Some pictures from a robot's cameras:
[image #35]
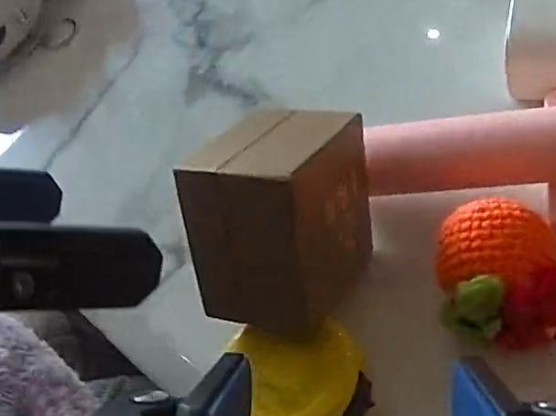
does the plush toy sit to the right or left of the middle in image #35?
right

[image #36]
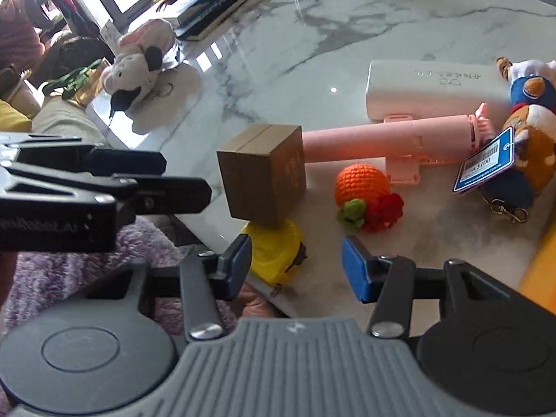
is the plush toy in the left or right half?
right

